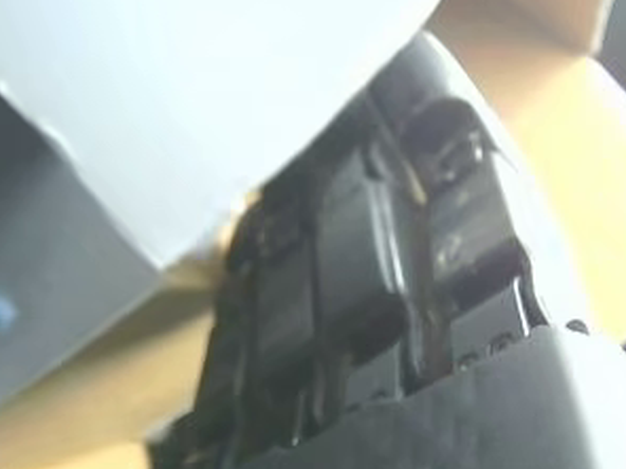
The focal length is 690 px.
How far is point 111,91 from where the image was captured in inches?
6.16

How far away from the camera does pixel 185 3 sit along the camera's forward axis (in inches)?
6.11

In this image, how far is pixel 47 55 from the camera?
163 millimetres

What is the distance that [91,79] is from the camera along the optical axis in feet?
0.521

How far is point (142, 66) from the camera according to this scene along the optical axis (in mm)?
155
